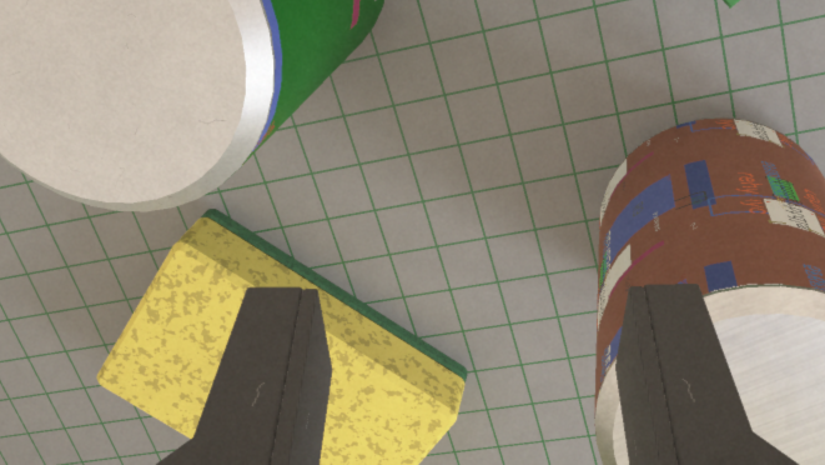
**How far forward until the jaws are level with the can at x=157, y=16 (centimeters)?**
approximately 7.1 centimeters

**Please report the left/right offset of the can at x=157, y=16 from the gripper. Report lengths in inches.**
left: 2.4 inches

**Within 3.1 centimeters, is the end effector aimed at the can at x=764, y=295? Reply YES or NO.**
NO

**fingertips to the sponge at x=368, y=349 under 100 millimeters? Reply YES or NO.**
NO

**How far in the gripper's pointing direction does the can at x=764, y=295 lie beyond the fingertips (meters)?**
approximately 0.040 meters

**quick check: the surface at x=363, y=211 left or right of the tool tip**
left

